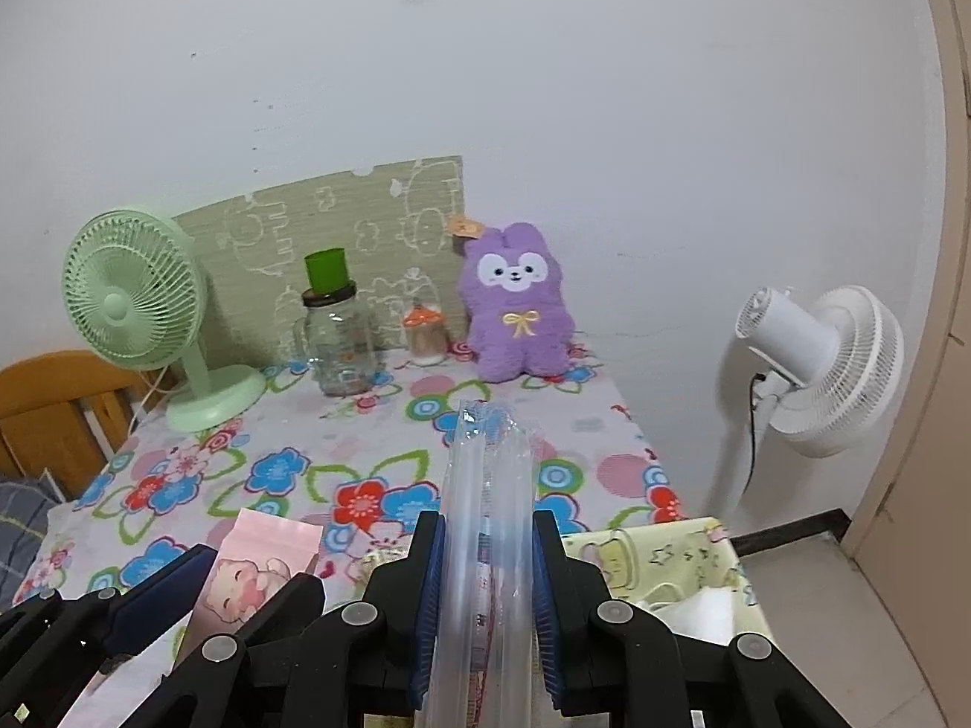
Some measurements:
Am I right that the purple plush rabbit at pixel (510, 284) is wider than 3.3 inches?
Yes

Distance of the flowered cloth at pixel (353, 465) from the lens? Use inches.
18.2 inches

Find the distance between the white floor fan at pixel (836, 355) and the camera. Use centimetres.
53.1 centimetres

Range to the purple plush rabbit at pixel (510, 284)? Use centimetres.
56.6 centimetres

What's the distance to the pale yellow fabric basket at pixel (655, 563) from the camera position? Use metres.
0.235 metres

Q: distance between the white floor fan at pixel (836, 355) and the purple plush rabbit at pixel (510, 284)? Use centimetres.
49.9 centimetres

